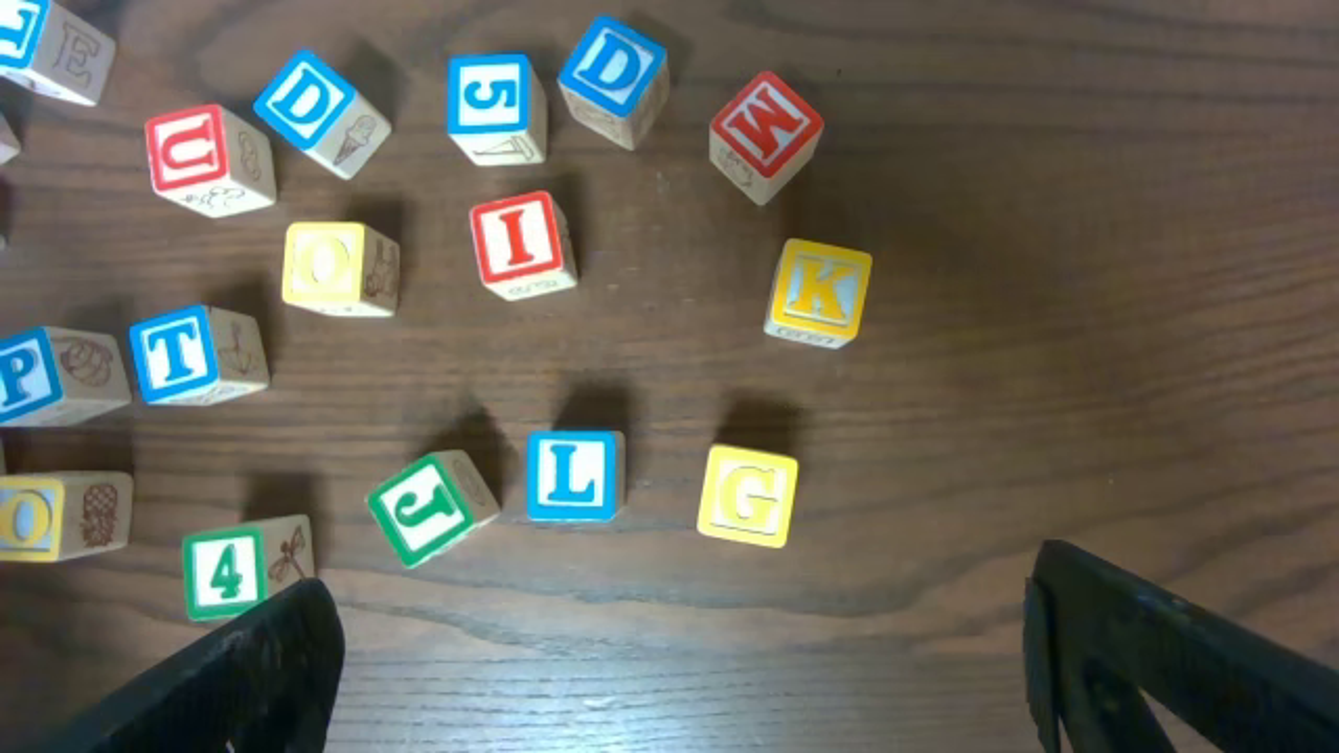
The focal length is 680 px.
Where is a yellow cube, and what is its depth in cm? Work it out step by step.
Position in the image: (745, 509)
Endpoints: (703, 488), (791, 504)
Apparent span = √((791 - 703)² + (504 - 488)²) = 89 px
Physical span ≈ 3.0 cm
Distance = focal length × physical span / apparent span = 680 × 3.0 / 89 = 22.9 cm
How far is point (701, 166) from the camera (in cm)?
27.0
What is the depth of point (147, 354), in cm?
24.6
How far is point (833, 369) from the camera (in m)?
0.26
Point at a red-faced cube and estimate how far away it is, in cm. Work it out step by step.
Position in the image: (212, 164)
Endpoints: (199, 107), (221, 216)
Apparent span = √((221 - 199)² + (216 - 107)²) = 111 px
Physical span ≈ 4.1 cm
Distance = focal length × physical span / apparent span = 680 × 4.1 / 111 = 25.1 cm
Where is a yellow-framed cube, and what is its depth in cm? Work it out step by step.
Position in the image: (342, 260)
Endpoints: (341, 222), (341, 314)
Apparent span = 314 - 222 = 92 px
Physical span ≈ 3.3 cm
Distance = focal length × physical span / apparent span = 680 × 3.3 / 92 = 24.4 cm
